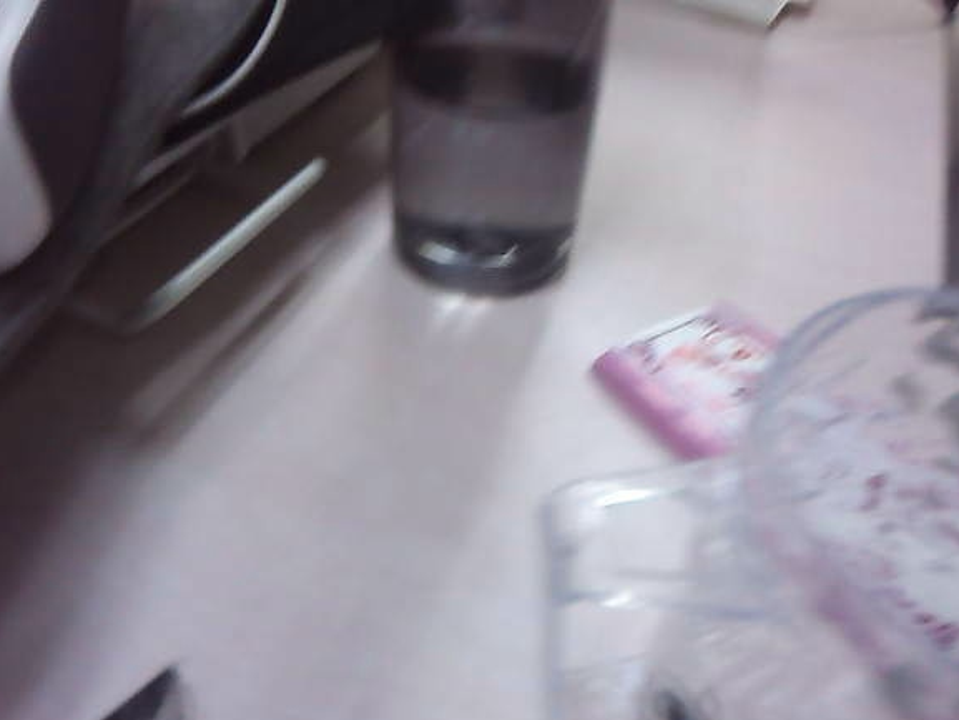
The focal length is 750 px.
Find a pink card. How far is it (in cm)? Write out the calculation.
Position in the image: (688, 374)
Opposite edges: (643, 334), (744, 409)
Size in the image = sqrt((744 - 643)**2 + (409 - 334)**2) = 126 px
True size ~ 4.2 cm
Depth = focal length * true size / size in the image = 750 * 4.2 / 126 = 25.0 cm
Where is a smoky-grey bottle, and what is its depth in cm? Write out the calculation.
Position in the image: (489, 140)
Opposite edges: (391, 148), (589, 148)
Size in the image = 589 - 391 = 198 px
True size ~ 6.7 cm
Depth = focal length * true size / size in the image = 750 * 6.7 / 198 = 25.4 cm
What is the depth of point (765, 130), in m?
0.379
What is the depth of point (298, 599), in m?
0.187
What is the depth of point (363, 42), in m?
0.275
